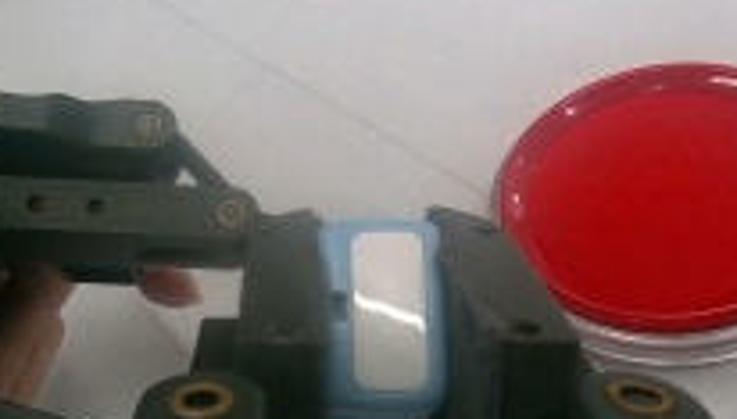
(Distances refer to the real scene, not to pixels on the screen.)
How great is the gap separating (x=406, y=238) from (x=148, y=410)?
0.04 m

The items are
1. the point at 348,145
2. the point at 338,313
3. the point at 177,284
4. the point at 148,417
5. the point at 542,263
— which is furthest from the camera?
the point at 348,145

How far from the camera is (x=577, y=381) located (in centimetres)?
7.6

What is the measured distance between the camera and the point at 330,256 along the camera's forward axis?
0.09 m

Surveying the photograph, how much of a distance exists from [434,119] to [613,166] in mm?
65

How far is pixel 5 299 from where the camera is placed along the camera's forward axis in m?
0.16

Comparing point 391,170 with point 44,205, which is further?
point 391,170

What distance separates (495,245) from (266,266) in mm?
28

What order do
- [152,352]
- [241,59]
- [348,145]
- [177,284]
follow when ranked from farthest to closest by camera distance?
[241,59] > [348,145] > [152,352] > [177,284]

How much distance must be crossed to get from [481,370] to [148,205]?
0.233 feet

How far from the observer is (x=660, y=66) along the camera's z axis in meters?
0.20

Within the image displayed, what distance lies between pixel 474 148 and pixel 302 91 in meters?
0.07

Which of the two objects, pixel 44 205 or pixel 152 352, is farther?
pixel 152 352

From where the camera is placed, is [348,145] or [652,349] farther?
[348,145]

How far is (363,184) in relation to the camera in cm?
23.8

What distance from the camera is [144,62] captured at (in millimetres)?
323

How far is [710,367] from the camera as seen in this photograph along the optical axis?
0.17 metres

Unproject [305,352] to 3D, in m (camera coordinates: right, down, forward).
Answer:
(-0.006, 0.014, 0.074)

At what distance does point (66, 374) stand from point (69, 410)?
0.53 inches

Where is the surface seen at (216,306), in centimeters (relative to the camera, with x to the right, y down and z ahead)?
(-4.6, 2.9, 22.9)

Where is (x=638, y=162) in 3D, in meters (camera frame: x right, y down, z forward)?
(0.064, -0.011, 0.192)

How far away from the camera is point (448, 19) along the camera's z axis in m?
0.27

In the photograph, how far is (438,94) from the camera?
250 millimetres
